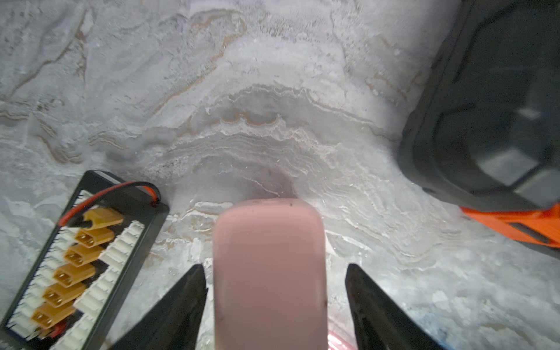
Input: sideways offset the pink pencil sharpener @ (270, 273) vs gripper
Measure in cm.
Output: left by 0.3
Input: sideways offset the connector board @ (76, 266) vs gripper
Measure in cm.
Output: left by 14.6
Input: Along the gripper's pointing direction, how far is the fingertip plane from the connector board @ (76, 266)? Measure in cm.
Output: 3.4
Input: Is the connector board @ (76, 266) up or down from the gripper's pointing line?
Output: down
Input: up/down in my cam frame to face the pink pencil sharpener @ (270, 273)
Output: up
